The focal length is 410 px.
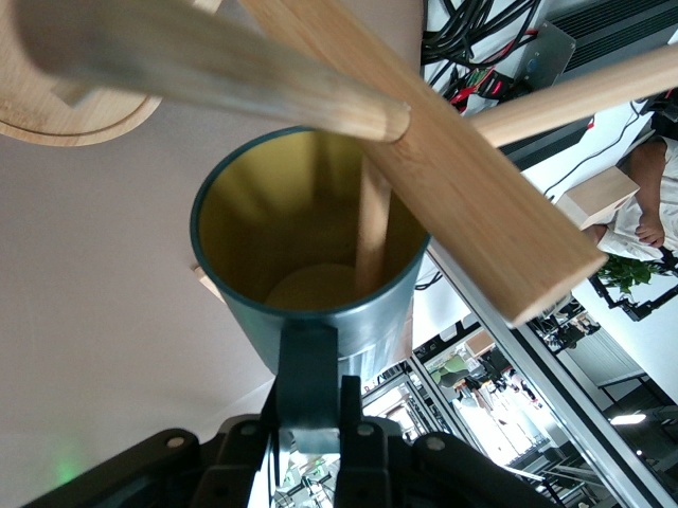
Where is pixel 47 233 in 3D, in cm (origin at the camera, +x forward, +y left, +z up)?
(35.6, 25.8, 2.2)

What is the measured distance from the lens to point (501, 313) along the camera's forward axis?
8.7cm

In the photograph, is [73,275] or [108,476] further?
[73,275]

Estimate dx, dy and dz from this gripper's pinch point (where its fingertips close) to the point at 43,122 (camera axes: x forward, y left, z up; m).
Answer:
(0.114, 0.194, 0.156)

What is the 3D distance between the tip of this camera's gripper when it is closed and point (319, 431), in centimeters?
4.4

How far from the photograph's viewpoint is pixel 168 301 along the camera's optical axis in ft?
1.737

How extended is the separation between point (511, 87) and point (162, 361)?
659 millimetres

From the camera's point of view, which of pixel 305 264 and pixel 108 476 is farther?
pixel 305 264

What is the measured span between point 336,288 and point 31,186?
26.8 centimetres

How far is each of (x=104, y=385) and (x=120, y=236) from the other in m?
0.329

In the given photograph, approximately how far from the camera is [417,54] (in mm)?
426

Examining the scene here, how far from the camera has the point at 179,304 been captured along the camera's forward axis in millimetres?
549

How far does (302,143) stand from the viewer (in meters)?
0.165

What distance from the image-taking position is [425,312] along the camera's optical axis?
1.318 meters

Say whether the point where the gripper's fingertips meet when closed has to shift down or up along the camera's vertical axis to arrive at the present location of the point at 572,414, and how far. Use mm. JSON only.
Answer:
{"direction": "down", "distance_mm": 128}

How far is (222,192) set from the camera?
6.10 inches

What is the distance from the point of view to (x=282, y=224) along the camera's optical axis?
192 mm

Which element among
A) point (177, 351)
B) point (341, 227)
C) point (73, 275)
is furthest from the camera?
point (177, 351)

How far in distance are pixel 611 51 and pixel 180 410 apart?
37.65 inches

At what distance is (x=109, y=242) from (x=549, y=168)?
34.32 inches

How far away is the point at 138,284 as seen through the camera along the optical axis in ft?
1.548

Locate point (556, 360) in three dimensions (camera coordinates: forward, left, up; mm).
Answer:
(520, -273, -130)

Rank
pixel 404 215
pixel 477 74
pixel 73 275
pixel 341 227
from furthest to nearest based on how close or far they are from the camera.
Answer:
pixel 477 74, pixel 73 275, pixel 341 227, pixel 404 215

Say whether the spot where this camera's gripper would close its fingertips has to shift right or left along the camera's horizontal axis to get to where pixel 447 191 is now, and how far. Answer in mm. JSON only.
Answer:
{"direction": "right", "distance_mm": 34}

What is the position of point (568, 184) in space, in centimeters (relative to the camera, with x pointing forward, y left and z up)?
(107.5, -59.5, 19.5)

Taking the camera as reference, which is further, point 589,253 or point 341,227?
point 341,227
